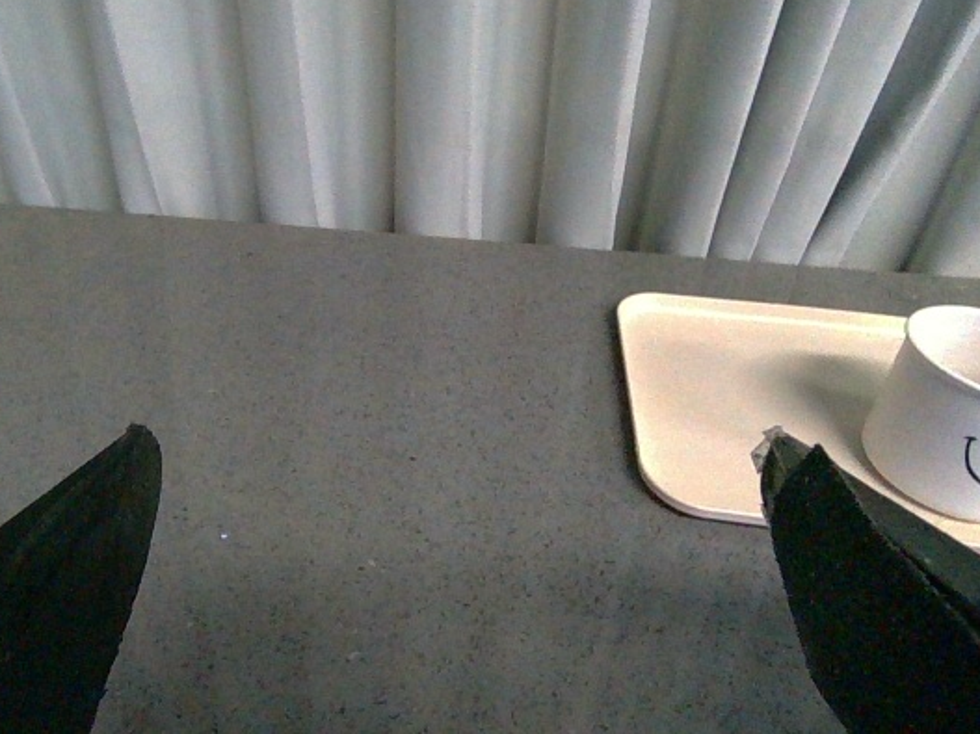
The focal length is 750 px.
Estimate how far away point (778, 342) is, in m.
0.554
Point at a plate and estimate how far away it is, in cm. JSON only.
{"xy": [724, 402], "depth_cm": 49.3}
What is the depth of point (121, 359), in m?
0.532
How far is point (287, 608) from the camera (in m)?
0.357
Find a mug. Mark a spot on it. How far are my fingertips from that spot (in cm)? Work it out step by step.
Where the fingertips would meet: at (452, 455), depth ≈ 10.2 cm
Mug: at (941, 409), depth ≈ 38.4 cm
Ahead = object depth - fingertip depth = 38.4 - 10.2 = 28.2 cm
Right of the fingertips ≈ 28.0 cm
Down from the fingertips ≈ 3.6 cm
Distance = √(ahead² + right² + down²) = √(28.2² + 28.0² + 3.6²) = 39.9 cm
